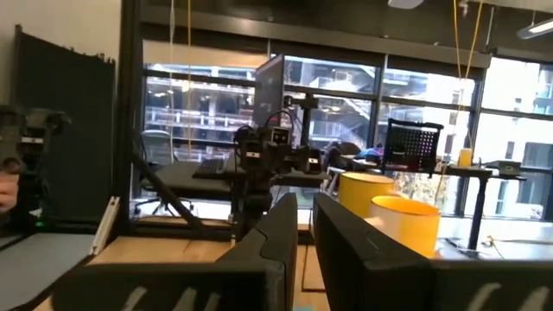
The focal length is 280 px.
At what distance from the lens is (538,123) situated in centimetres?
438.4

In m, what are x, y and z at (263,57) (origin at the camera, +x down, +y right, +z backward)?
(-1.402, -0.256, -3.957)

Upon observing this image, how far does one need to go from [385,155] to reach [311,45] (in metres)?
2.322

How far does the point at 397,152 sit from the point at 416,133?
22.8 centimetres

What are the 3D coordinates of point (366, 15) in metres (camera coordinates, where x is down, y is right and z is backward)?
(-2.032, 1.224, -4.001)

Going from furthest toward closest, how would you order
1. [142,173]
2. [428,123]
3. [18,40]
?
[18,40] → [428,123] → [142,173]

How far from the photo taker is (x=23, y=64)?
2718 mm

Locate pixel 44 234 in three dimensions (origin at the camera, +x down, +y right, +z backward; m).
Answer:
(0.218, -0.665, -0.780)

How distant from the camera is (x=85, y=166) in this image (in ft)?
10.046

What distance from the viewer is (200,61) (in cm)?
392.0

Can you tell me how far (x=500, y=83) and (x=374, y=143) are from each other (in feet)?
7.175

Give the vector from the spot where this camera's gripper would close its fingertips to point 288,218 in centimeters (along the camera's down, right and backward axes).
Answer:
(-0.1, -0.9, 2.8)

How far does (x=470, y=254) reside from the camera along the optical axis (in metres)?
3.056

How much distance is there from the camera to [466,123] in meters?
4.315

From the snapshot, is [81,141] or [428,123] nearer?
[428,123]

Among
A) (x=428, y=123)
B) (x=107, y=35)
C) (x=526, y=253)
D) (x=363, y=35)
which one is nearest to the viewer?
(x=428, y=123)

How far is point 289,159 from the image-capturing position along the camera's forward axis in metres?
0.620

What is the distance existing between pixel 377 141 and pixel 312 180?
3.321m

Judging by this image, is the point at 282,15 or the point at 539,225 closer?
the point at 282,15

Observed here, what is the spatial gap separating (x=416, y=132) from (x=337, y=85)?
1.956 metres

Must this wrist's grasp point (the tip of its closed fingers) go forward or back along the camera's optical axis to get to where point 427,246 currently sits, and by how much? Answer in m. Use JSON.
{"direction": "forward", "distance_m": 0.227}

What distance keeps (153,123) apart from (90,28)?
1.324 m

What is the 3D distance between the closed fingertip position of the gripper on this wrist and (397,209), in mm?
309

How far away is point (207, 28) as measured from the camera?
3872 mm

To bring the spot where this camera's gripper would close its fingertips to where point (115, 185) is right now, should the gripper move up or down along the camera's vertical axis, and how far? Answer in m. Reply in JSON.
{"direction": "down", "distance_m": 0.059}

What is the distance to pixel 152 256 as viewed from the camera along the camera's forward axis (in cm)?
67.8

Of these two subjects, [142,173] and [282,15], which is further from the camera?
[282,15]
